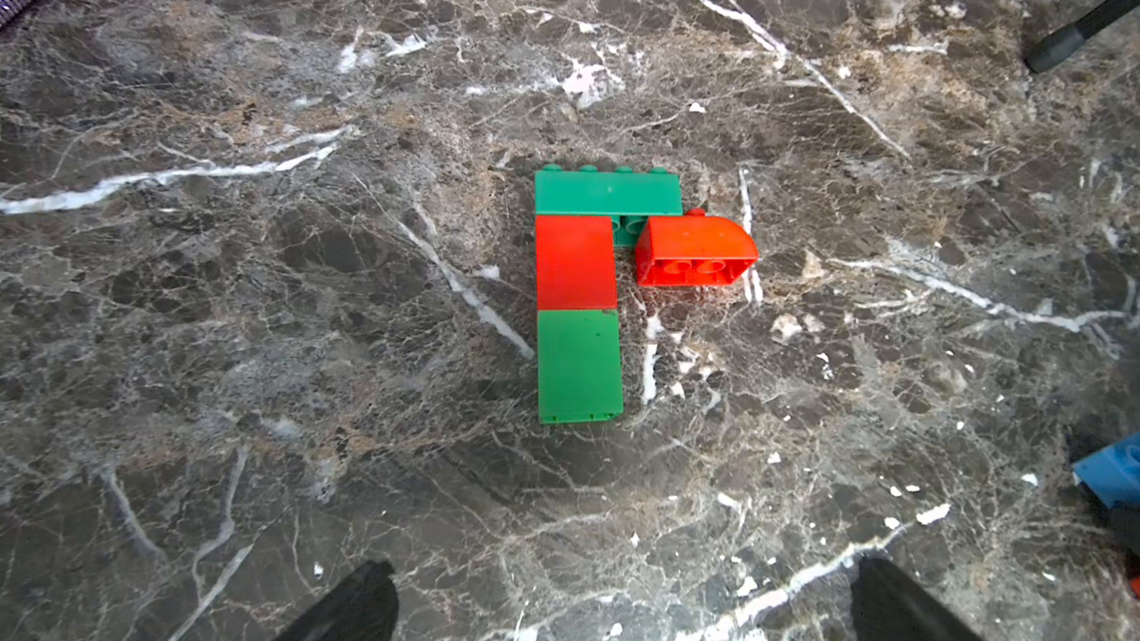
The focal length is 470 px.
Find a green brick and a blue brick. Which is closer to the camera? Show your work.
Green brick: pixel (579, 335), depth ≈ 18.2 cm
Blue brick: pixel (1135, 473), depth ≈ 21.4 cm
Depths: 18.2 < 21.4
Closer to the camera: green brick
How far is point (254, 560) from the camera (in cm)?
17.3
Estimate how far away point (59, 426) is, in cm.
17.5
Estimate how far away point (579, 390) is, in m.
0.176
